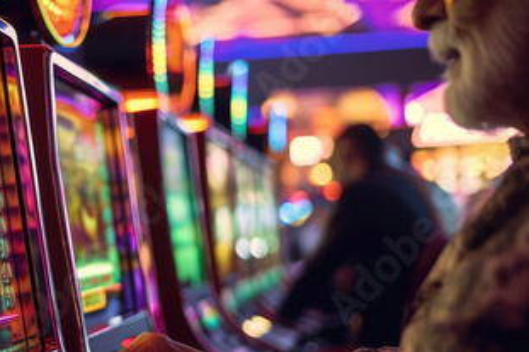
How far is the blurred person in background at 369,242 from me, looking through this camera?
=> About 4.18 meters.
